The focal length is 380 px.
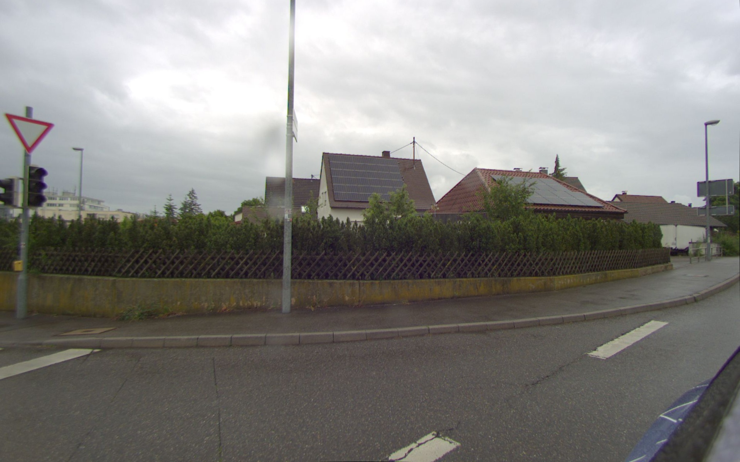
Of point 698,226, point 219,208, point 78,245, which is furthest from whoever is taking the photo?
point 219,208

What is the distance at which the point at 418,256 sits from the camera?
8260mm

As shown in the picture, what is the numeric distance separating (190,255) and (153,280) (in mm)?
895

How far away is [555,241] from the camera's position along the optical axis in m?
9.83

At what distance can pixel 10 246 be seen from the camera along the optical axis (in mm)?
8842

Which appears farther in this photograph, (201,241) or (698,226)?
(698,226)

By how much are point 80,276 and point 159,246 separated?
186cm

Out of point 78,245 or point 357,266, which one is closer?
point 357,266

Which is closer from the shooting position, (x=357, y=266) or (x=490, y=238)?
(x=357, y=266)

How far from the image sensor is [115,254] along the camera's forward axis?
7.92m

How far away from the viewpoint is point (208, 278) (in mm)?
7782

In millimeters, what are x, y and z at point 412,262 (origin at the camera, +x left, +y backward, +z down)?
(-1063, -8592, 786)

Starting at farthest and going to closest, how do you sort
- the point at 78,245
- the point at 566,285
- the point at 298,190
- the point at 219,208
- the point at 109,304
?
the point at 298,190
the point at 219,208
the point at 566,285
the point at 78,245
the point at 109,304

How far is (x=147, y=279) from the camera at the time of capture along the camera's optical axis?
7.78 meters

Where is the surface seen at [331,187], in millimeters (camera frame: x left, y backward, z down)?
(2754, -31187, -3061)

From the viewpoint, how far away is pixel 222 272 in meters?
7.86

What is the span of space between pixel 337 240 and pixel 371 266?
922mm

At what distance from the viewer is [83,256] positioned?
8.25 m

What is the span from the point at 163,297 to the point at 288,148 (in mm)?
3851

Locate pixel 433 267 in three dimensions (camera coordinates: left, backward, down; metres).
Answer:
(-1.50, -8.39, 0.87)

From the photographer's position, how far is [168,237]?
8119mm

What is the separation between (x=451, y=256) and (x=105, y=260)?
7587 millimetres

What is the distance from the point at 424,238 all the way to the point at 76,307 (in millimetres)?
7523
